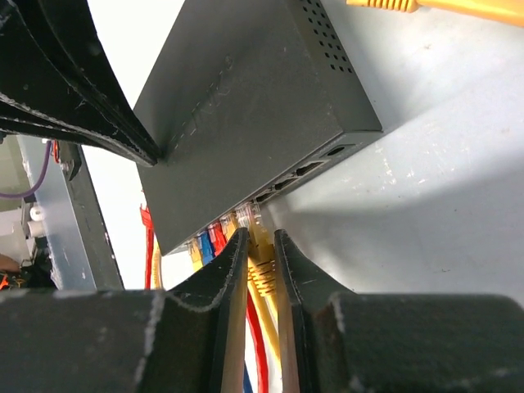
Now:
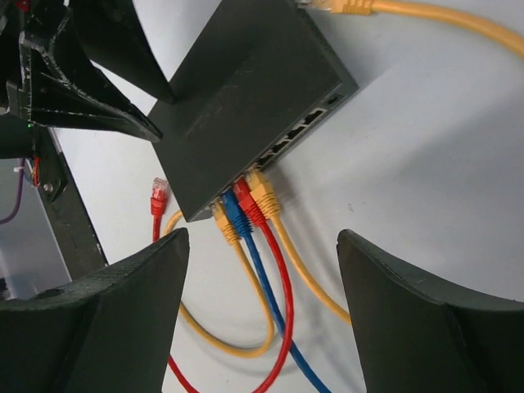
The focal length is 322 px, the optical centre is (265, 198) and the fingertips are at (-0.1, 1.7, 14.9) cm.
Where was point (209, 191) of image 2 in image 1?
[183, 233]
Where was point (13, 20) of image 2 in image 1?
out of view
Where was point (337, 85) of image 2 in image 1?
[339, 137]
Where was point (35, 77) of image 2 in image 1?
out of view
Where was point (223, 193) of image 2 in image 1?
[198, 236]
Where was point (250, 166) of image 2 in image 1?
[225, 216]
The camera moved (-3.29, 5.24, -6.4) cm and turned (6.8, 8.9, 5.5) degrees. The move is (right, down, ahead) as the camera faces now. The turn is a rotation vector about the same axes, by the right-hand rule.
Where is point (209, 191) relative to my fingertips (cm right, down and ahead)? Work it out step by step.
In image 1: (183, 233)
Lens distortion: small
Corrected for the turn = (183, 233) rotated by (-6.8, -8.9, -5.5) degrees = (131, 286)
Disparity in y = 286 − 191 = 95 px
Pixels from centre = 286 − 198 = 88 px
Depth = (focal length × move down − pixels from centre × move ahead) ÷ disparity = (322 × 5.24 − 88 × (-6.4)) ÷ 95 = (1687.28 − (-563.2)) ÷ 95 = 2250.48 ÷ 95 = 23.7 cm
Right of the camera = (x − centre x) × depth ÷ focal length = (209 − 265) × 23.7 ÷ 322 = -4.1 cm
Down from the camera = (y − centre y) × depth ÷ focal length = (191 − 198) × 23.7 ÷ 322 = -0.5 cm
Offset = (right, down, depth) − fingertips = (-4.1, -0.5, 23.7) − (-0.1, 1.7, 14.9) = (-4.0, -2.2, 8.8) cm
Between the fingers? no
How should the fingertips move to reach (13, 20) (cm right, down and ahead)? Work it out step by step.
In image 1: out of view, so can't triangulate
Estimated depth ≈ 15.0 cm
Right of the camera ≈ -11.9 cm
Down from the camera ≈ -8.4 cm
Offset = (right, down, depth) − fingertips = (-11.9, -8.4, 15.0) − (-0.1, 1.7, 14.9) = (-11.8, -10.1, 0.1) cm
Between the fingers? no
